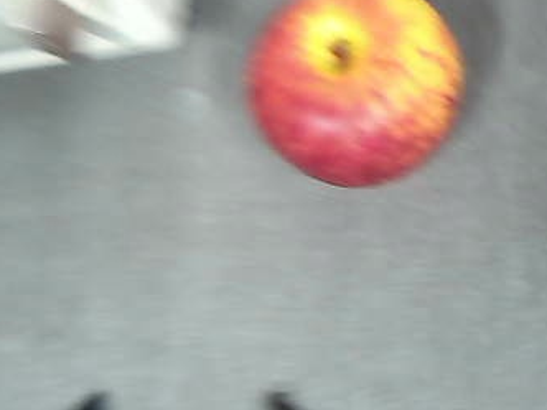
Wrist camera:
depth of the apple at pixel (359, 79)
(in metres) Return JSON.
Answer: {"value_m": 0.261}
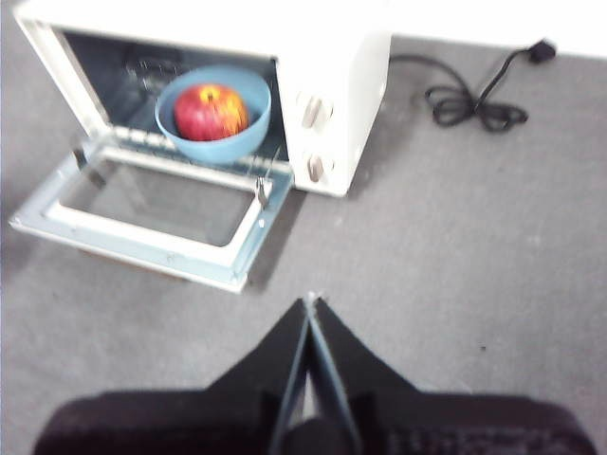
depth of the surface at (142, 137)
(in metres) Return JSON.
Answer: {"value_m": 0.556}
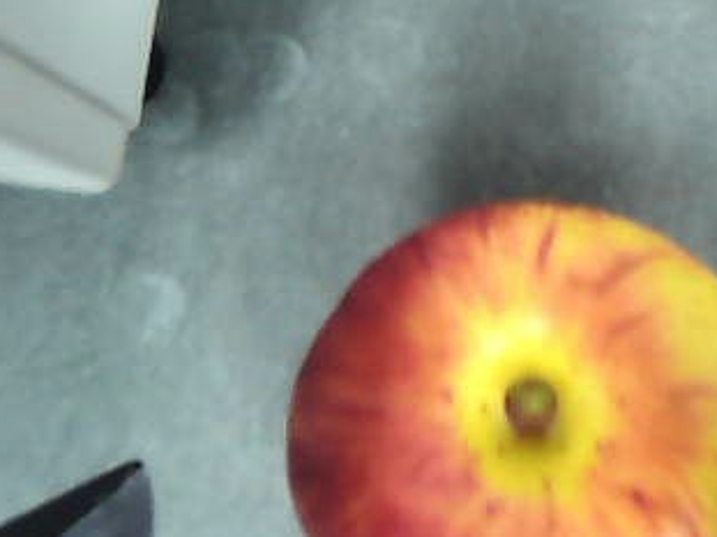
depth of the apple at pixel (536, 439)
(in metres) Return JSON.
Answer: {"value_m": 0.142}
